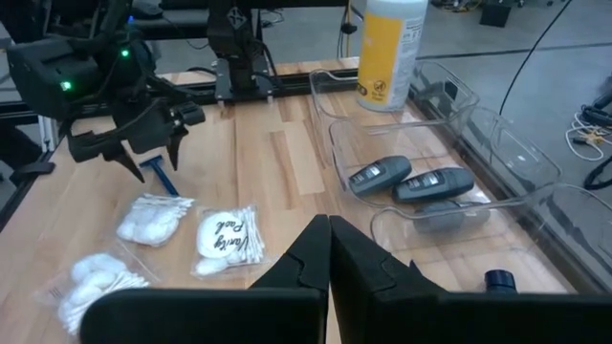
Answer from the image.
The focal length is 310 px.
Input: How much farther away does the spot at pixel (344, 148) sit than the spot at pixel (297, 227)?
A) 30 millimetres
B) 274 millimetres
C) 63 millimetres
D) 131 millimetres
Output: D
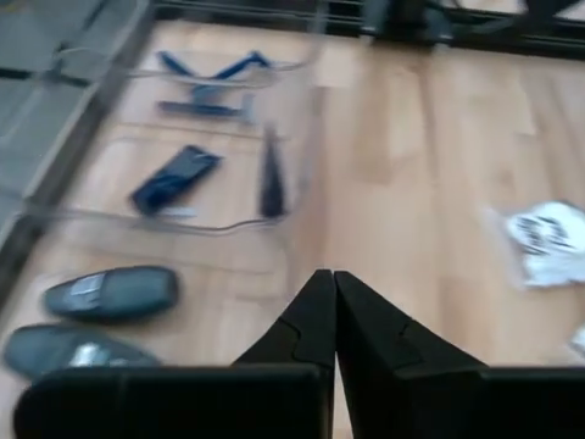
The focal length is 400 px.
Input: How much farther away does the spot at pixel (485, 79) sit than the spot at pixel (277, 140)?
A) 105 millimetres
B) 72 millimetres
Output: B
